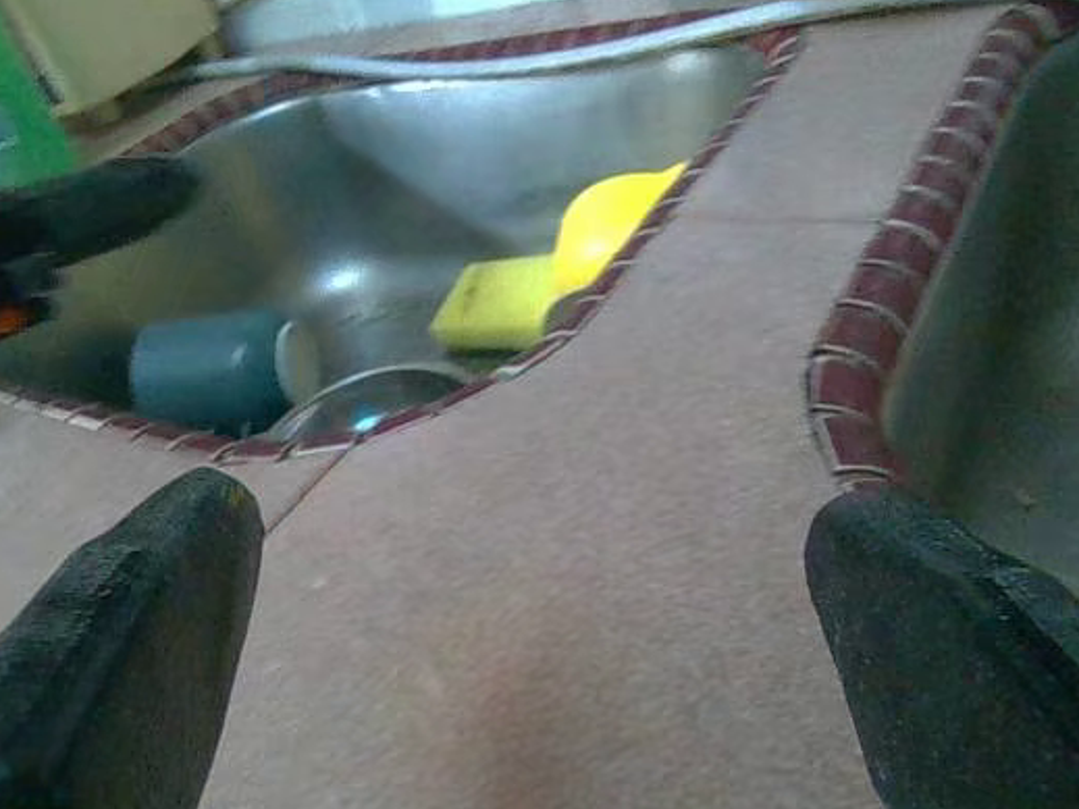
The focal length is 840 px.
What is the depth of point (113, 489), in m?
0.234
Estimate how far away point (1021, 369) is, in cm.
32.0
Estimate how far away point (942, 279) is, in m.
0.217
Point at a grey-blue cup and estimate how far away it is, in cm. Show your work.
Location: (217, 369)
Edge pixels: (129, 373), (283, 373)
Size in the image = 283 − 129 = 154 px
Physical size ≈ 9.1 cm
Distance from the camera = focal length × physical size ÷ size in the image = 840 × 9.1 ÷ 154 = 49.6 cm
